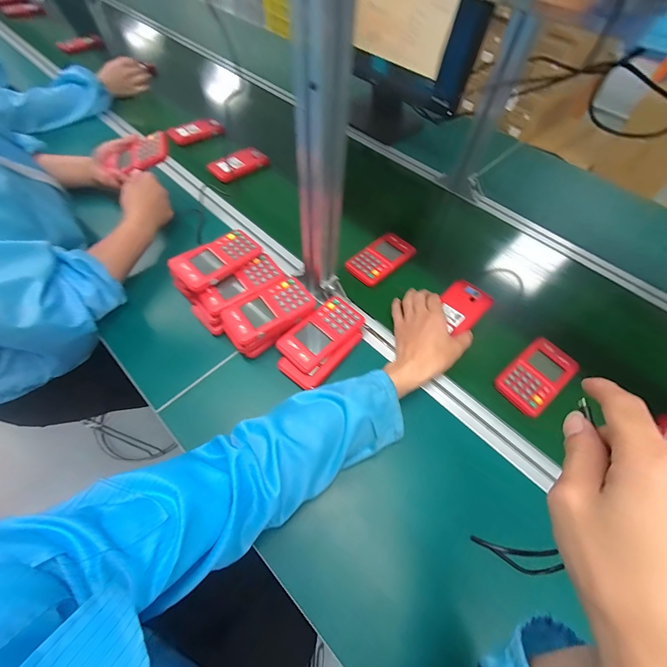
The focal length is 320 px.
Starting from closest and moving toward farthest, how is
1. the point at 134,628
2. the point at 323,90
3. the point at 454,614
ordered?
the point at 134,628, the point at 323,90, the point at 454,614

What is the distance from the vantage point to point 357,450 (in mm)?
395

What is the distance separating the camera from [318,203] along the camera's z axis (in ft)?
1.297

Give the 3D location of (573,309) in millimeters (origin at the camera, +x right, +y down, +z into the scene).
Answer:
(692, -68, 911)

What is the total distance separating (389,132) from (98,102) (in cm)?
77.6

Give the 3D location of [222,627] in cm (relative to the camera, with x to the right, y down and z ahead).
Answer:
(-15.3, 40.7, 43.8)

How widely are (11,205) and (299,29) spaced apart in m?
0.421

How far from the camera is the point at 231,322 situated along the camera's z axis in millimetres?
461

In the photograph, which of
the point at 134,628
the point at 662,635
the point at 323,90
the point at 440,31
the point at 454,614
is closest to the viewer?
the point at 662,635

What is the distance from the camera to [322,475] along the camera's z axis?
1.192 feet

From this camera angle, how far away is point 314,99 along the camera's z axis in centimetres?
29.6

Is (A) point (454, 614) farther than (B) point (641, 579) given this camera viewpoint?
Yes

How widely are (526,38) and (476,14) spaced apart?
0.510 feet

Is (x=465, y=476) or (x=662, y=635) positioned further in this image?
(x=465, y=476)

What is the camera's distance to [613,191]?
2.435 ft

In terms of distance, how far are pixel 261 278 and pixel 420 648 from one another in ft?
1.632

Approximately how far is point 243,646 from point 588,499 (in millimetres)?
491

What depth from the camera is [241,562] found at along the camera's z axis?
0.480 metres

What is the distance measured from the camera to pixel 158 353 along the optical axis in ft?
1.876

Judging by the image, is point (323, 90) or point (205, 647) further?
point (205, 647)

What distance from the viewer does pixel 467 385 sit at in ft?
3.777

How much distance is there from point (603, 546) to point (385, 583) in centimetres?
30.6

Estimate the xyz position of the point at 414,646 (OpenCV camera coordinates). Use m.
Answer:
(0.087, 0.337, 0.340)
